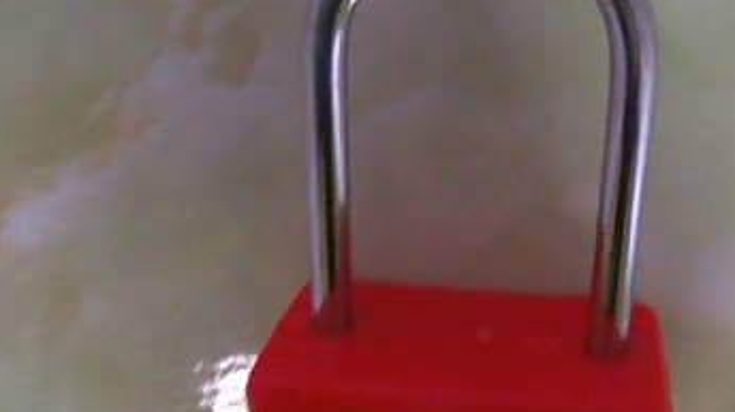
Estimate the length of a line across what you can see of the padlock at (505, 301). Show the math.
True span ≈ 3.5 cm
Edge pixels: (312, 276), (657, 321)
Span in the image = √((657 - 312)² + (321 - 276)²) = 348 px
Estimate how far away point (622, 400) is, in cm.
7.4
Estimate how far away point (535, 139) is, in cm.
8.3
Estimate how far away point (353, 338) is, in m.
0.08
